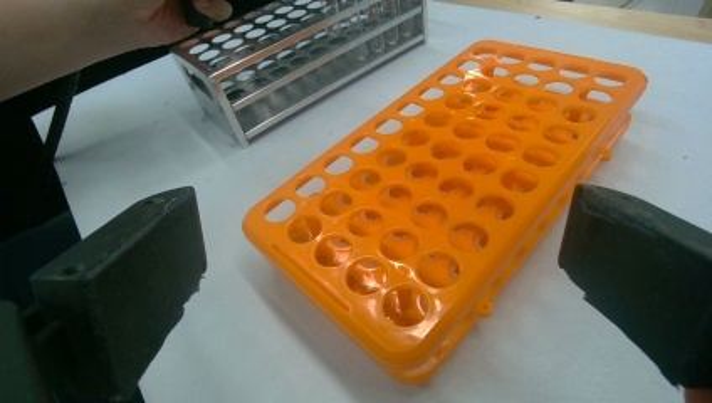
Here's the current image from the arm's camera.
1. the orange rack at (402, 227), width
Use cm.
Probably around 13 cm.
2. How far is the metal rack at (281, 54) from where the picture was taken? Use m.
Roughly 0.33 m from the viewpoint.
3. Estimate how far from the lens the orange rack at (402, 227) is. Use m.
Approximately 0.18 m.
